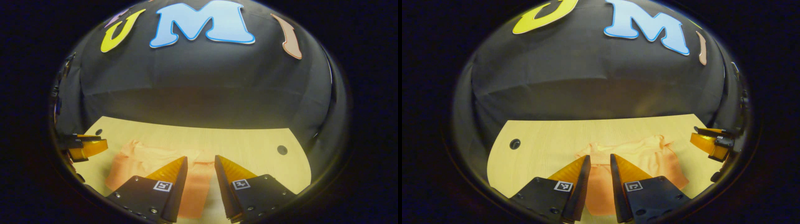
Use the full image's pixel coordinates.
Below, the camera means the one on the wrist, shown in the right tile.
I need to know which of the black cloth wall at 595,81 and the orange shirt at 647,155 is farther from the camera.
The black cloth wall

How far would I have to move to get from the point at 595,130 to the black cloth wall at 595,81 in a straight line?
21.2cm

what depth is the light wooden table at 551,143 at
31.0cm

I'm trying to figure out if the point at 640,105 or the point at 652,142 is closer to the camera. Which?
The point at 652,142

Estimate the camera's range to the point at 595,130.
38.5cm

Need the closer of the point at 647,178 and the point at 621,116 to the camera.
The point at 647,178

What distance is there between the light wooden table at 551,143 and the point at 616,112?
31.0cm

